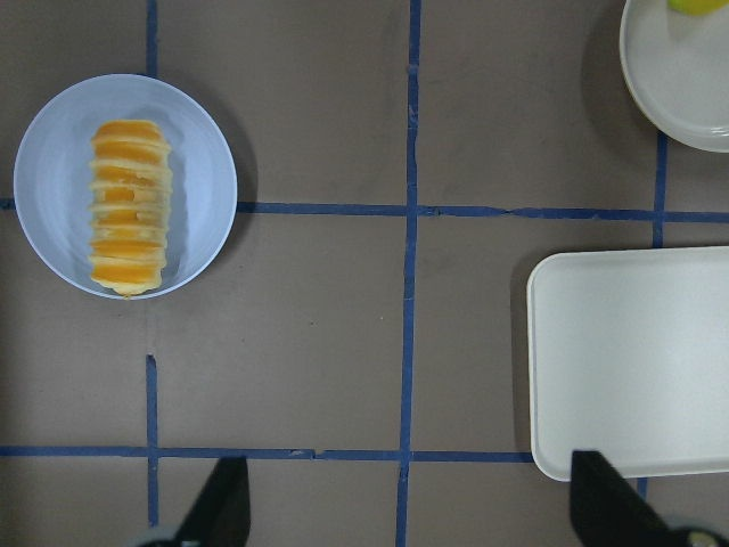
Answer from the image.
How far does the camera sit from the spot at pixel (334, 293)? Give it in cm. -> ~50.3 centimeters
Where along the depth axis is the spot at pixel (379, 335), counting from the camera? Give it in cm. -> ~50.7 centimeters
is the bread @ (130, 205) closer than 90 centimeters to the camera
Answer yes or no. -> yes
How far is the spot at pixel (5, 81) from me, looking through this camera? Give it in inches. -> ~19.2 inches
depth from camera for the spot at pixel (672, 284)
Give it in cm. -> ~50.5 centimeters
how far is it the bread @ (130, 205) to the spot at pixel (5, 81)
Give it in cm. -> ~18.6 centimeters
